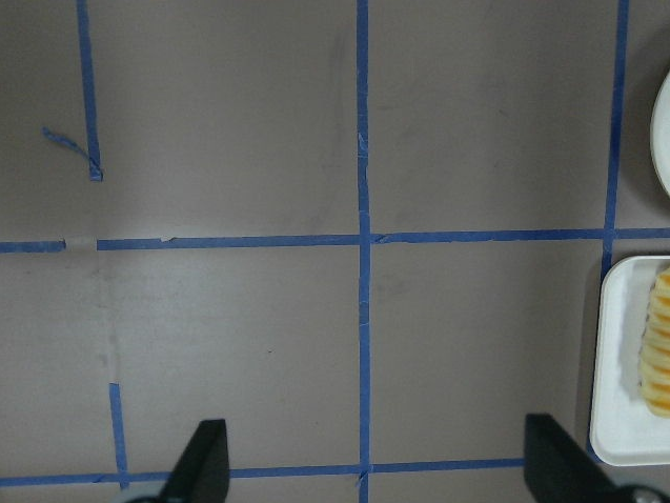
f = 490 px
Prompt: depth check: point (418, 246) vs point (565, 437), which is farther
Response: point (418, 246)

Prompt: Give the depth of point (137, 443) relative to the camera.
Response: 49 cm

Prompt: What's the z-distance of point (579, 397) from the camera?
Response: 50 cm

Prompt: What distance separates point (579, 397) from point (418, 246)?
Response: 23 cm

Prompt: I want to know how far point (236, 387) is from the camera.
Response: 49 cm

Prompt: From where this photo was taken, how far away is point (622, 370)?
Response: 50 cm

